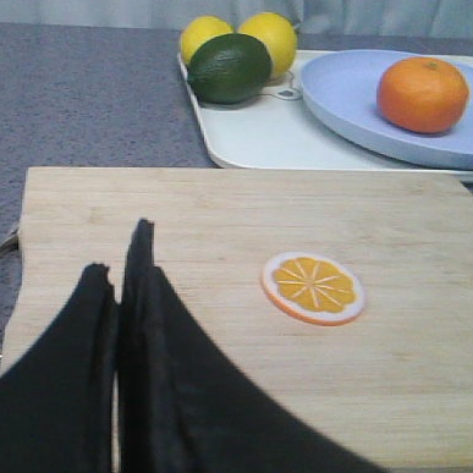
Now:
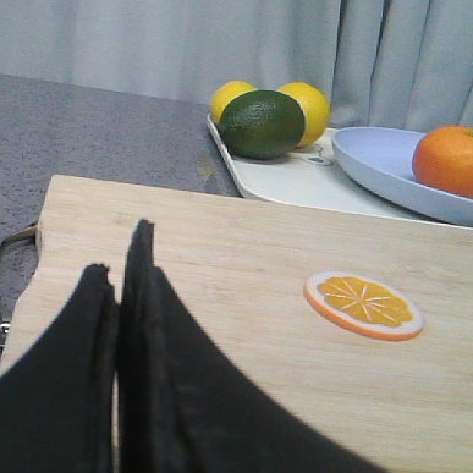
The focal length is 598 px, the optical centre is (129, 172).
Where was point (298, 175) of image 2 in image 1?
[267, 119]
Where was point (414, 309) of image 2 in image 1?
[359, 287]
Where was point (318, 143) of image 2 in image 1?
[290, 70]
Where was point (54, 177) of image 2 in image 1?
[30, 171]
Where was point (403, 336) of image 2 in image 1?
[345, 320]
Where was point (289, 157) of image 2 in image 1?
[259, 94]
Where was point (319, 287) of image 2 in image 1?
[273, 274]
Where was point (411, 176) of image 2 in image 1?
[376, 110]
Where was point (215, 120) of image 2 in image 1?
[185, 62]
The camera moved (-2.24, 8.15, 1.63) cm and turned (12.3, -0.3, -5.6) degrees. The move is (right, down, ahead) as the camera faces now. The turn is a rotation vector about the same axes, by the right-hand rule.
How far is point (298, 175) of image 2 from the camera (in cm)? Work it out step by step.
Same point in image 1: (267, 119)
Lens distortion: small
Without the rotation = (267, 119) rotated by (-12.3, 0.3, 5.6) degrees = (269, 262)
Shift in y = 262 - 175 = 87 px
Pixels from centre = 262 - 172 = 90 px
Depth = (focal length · move down - pixels from centre · move ahead) / shift = (598 · 8.15 - 90 · 1.63) / 87 = (4873.7 - 146.7) / 87 = 4727 / 87 = 54.3 cm
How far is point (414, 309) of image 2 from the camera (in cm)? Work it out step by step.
Same point in image 1: (359, 287)
Lens distortion: small
Without the rotation = (359, 287) rotated by (-12.3, 0.3, 5.6) degrees = (360, 453)
Shift in y = 453 - 309 = 144 px
Pixels from centre = 453 - 172 = 281 px
Depth = (focal length · move down - pixels from centre · move ahead) / shift = (598 · 8.15 - 281 · 1.63) / 144 = (4873.7 - 458.03) / 144 = 4415.67 / 144 = 30.7 cm
